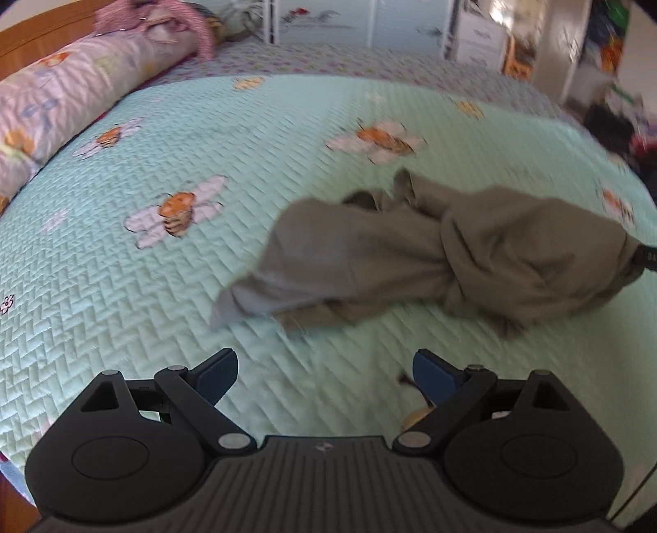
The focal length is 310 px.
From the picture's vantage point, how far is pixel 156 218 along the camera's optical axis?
0.330 m

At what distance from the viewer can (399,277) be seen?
0.241 m

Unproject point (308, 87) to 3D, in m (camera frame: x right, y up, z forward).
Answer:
(-0.034, 0.449, 0.619)

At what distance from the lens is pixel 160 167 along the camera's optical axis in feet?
1.315

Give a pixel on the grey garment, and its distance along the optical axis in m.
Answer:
[431, 254], 0.241 m

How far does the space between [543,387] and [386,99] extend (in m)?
0.672

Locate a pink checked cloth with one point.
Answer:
(194, 20)

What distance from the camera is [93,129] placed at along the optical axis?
0.534 metres

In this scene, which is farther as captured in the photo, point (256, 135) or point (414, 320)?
point (256, 135)

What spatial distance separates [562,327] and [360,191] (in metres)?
0.272

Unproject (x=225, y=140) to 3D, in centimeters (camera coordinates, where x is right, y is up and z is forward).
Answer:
(-16.0, 22.6, 44.7)

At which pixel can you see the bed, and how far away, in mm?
(122, 328), 235 mm

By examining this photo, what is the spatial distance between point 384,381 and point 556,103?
4.757ft

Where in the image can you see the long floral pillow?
(61, 98)

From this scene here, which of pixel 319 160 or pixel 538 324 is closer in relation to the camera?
pixel 538 324

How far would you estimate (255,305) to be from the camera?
237mm

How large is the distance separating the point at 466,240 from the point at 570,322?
169 mm

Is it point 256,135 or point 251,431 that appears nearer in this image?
point 251,431

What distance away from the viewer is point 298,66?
2.551 ft

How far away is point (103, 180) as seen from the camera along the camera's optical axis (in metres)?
0.386

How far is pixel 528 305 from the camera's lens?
0.730 ft
